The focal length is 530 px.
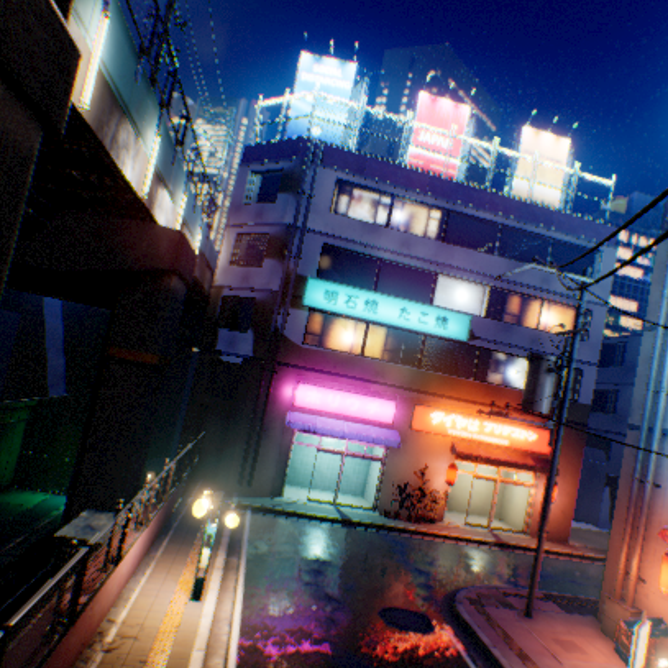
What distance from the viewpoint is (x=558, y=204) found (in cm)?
2823

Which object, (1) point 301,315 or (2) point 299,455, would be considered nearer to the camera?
(1) point 301,315

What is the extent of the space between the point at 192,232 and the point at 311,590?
16.1 meters

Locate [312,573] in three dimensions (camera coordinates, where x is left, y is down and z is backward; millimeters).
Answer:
(576, 6939, -14967)

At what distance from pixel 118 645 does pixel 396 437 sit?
1532 cm

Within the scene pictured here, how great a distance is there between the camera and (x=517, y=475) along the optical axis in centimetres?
2630

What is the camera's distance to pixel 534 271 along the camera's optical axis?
24.9 meters

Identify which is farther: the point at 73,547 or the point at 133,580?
the point at 133,580

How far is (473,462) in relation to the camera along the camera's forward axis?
79.5 ft

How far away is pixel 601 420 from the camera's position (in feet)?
103

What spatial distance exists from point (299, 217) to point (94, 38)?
44.6 feet

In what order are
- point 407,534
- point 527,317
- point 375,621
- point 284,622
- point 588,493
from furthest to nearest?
point 588,493, point 527,317, point 407,534, point 375,621, point 284,622

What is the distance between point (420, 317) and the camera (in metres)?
23.9

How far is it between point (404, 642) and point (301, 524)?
885 cm

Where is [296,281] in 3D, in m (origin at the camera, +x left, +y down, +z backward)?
(1.57, -2.27, -23.38)

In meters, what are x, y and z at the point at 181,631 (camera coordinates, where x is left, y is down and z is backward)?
(2.92, 5.76, -10.16)

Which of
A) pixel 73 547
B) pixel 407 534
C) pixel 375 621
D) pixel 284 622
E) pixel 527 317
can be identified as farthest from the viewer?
pixel 527 317

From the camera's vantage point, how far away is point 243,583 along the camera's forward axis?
13456mm

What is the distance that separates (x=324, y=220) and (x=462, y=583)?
51.5 ft

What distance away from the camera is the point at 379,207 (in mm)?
24763

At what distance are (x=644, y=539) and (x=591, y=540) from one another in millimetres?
14073

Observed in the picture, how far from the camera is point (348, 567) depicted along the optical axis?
52.6 feet

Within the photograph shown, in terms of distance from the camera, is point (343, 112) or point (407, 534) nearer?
point (407, 534)
